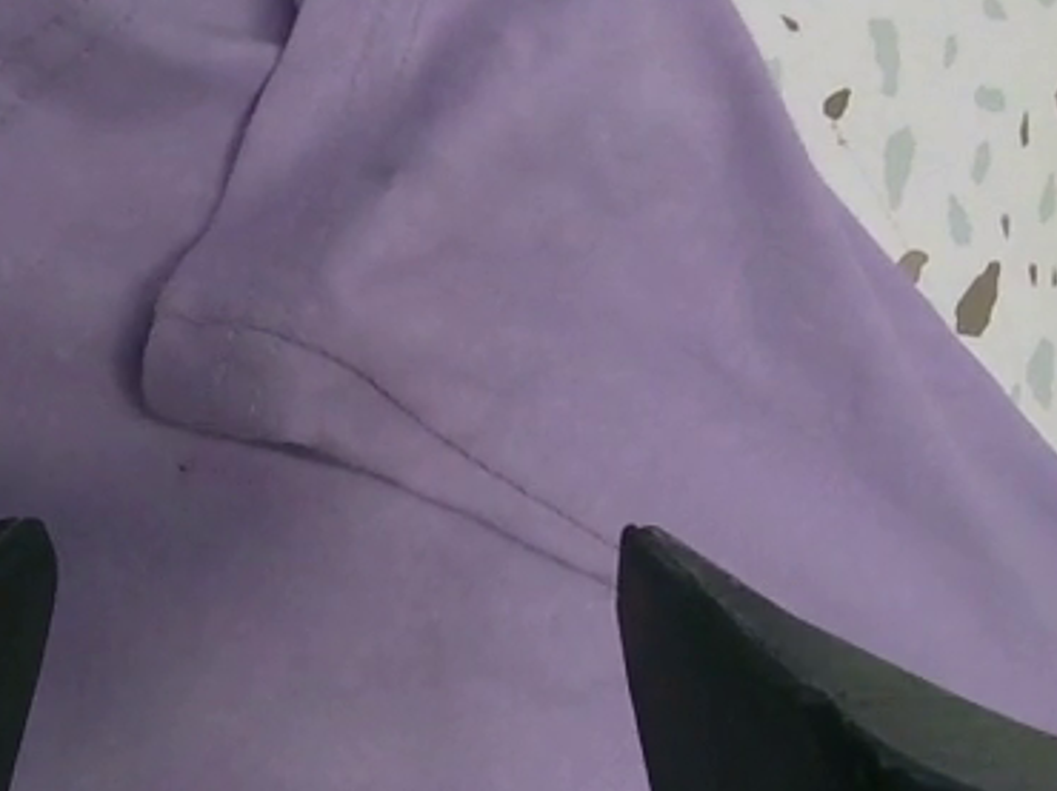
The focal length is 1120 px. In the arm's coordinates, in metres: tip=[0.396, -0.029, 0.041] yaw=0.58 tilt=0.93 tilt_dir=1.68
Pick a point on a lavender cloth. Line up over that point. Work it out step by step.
Lavender cloth: at (347, 129)
Where the gripper would land: (226, 510)
Gap right in the image ≈ 0.016 m
Gap up in the image ≈ 0.060 m
Image right, in the arm's axes = (cos(yaw), sin(yaw)) = (cos(0.58), sin(0.58)) = (0.836, 0.548)
Image up, in the arm's axes = (-sin(yaw), cos(yaw)) = (-0.548, 0.836)
Move = gap right × image right + gap up × image up = 0.016 × (0.836, 0.548) + 0.060 × (-0.548, 0.836) = (-0.020, 0.059) m
Goal = tip + move = (0.396, -0.029) + (-0.020, 0.059) = (0.376, 0.030) m
Distance to move = √((-0.020)² + 0.059²) = 0.062 m
Lined up already (within 0.02 m)? 0.062 ≥ 0.02, so no
